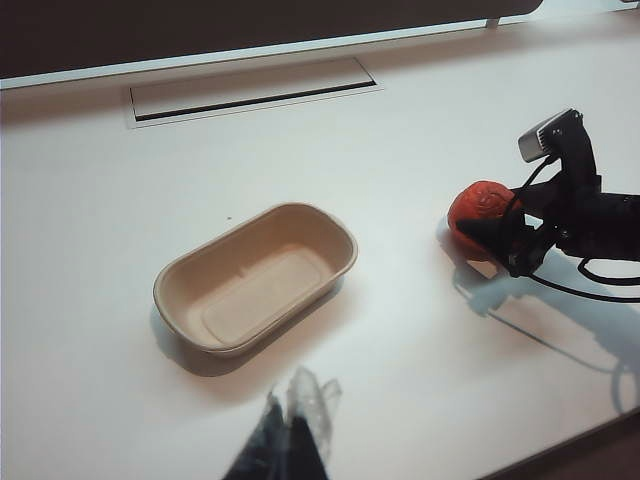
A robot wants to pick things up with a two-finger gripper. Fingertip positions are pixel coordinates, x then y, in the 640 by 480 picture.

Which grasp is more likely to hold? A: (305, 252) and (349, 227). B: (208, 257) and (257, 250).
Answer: A

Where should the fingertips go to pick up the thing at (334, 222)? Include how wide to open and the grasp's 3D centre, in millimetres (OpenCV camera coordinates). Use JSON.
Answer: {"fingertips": [[292, 293], [313, 339]], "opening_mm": 53, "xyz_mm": [-24, 68, 413]}

